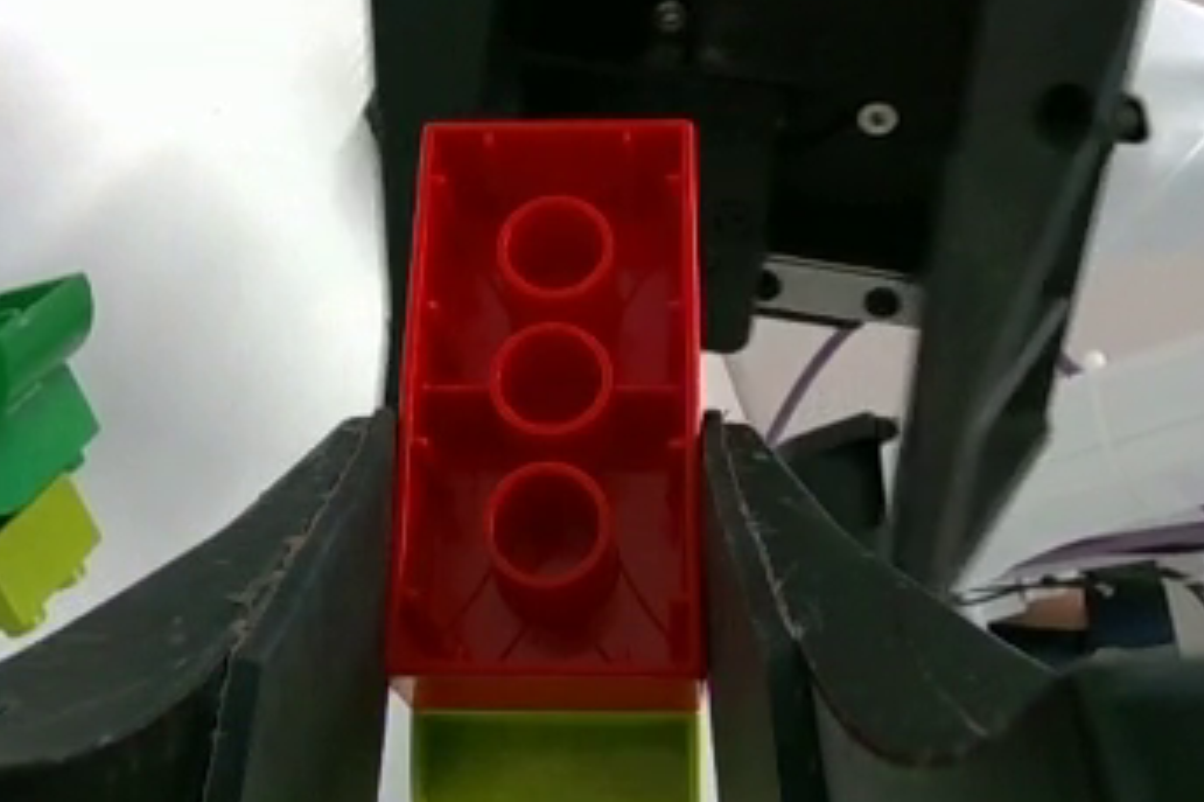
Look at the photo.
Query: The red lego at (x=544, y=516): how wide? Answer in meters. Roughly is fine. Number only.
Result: 0.03
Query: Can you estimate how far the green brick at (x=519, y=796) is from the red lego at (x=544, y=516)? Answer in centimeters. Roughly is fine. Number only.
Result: 3
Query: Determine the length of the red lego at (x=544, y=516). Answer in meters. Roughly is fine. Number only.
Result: 0.07
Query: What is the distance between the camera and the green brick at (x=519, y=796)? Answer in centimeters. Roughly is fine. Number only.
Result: 14
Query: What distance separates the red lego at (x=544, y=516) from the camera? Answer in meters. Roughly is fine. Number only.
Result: 0.14
